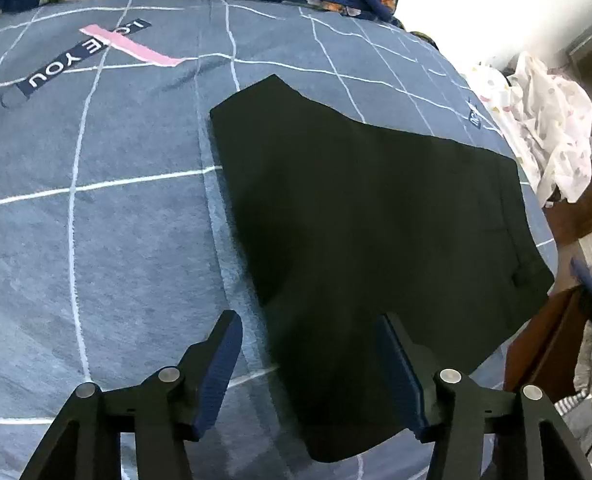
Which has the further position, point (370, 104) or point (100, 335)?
point (370, 104)

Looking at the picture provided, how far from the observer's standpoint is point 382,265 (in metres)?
0.179

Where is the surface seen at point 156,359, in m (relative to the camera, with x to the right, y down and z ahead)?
(-0.070, 0.060, 0.129)

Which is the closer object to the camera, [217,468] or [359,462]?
[217,468]

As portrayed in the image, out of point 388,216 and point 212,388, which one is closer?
point 212,388

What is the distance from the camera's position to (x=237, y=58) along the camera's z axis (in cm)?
24.2

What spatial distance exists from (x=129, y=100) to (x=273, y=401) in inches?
8.78

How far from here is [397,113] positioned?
0.318 metres

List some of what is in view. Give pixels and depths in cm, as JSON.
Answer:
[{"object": "grey-blue checked bedsheet", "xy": [64, 226], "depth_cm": 13.1}, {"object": "white spotted cloth", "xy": [549, 129], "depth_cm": 69.5}]

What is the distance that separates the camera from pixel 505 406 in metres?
0.058

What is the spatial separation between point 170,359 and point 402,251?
6.07 inches

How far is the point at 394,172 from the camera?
215 millimetres

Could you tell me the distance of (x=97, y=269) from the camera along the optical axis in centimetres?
13.2

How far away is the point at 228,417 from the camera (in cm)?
13.0

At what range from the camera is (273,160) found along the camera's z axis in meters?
0.185

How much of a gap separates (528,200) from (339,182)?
476 millimetres

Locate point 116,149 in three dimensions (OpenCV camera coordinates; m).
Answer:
(-0.117, -0.058, 0.161)

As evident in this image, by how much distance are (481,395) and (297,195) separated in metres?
0.146
